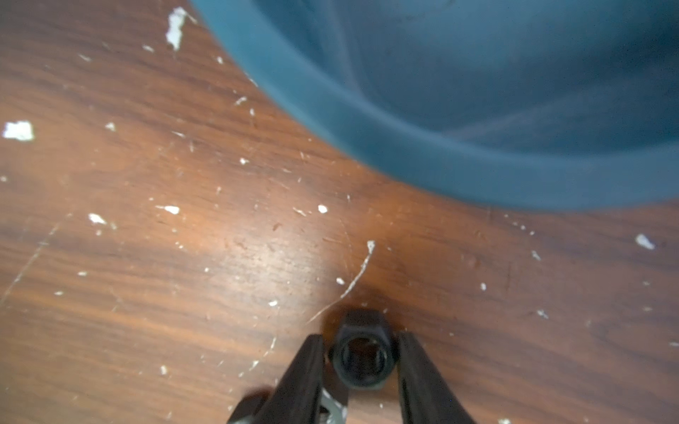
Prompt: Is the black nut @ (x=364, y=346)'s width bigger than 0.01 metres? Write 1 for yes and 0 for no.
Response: 1

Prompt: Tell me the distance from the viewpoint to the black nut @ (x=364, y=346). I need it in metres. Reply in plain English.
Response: It's about 0.096 metres away.

